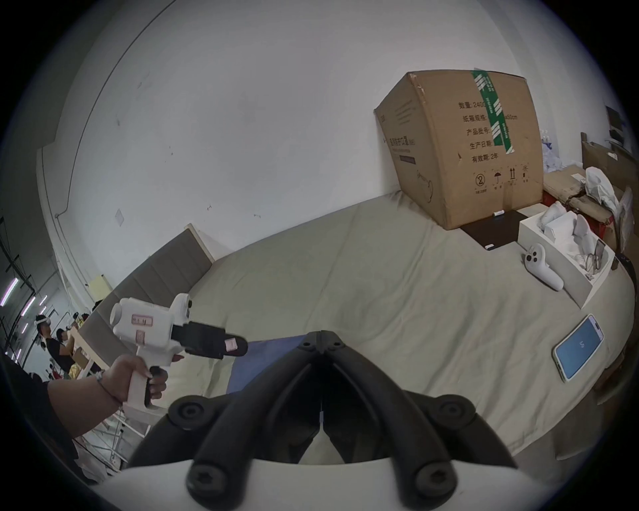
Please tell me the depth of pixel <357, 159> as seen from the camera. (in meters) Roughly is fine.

0.99

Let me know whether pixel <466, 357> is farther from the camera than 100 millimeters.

yes

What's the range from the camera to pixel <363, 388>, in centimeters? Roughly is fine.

6

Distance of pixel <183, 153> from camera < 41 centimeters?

no

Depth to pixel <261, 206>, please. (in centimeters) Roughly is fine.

119

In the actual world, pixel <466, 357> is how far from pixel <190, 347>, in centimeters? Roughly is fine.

43

